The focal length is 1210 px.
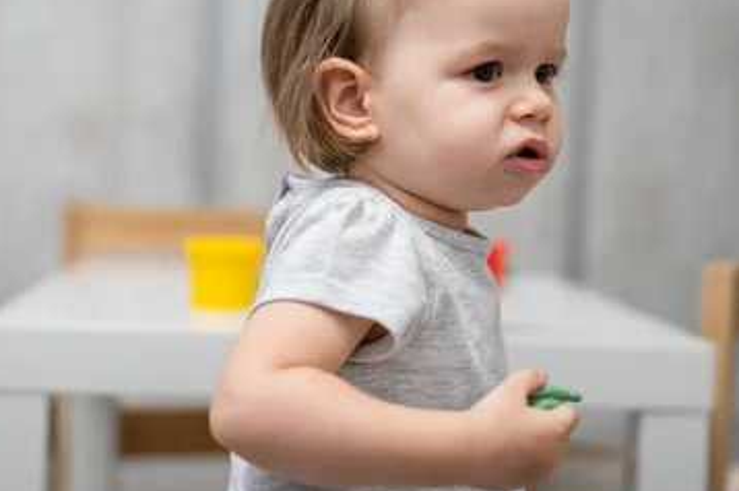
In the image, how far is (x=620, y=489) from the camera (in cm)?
122

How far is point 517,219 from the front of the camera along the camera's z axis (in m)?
3.01

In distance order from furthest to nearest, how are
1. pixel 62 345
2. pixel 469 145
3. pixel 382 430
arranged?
pixel 62 345, pixel 469 145, pixel 382 430

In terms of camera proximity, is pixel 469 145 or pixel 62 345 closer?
pixel 469 145

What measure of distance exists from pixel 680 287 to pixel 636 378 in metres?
2.19

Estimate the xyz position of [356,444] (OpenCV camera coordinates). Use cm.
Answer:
(-1, 10, 59)

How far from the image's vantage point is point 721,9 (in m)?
3.15

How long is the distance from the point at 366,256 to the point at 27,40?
7.37 feet

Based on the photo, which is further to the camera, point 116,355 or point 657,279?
point 657,279

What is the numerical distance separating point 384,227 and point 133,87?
220cm

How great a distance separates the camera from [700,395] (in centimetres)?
104

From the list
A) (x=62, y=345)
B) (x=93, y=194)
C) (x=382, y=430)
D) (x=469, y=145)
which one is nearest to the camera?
(x=382, y=430)

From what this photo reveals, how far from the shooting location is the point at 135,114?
9.18 feet

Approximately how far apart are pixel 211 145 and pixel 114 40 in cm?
33

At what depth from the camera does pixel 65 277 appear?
1.44 metres

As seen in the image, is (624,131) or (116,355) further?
(624,131)

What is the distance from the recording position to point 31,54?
107 inches

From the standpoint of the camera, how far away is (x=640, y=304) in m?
3.13

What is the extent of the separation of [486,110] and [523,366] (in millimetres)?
374

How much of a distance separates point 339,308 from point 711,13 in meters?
2.73

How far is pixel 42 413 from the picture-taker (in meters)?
0.99

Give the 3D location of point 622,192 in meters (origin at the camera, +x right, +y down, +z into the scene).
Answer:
(0.64, -0.13, 3.10)

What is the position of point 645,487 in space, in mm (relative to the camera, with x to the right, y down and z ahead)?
(233, 205, 1042)
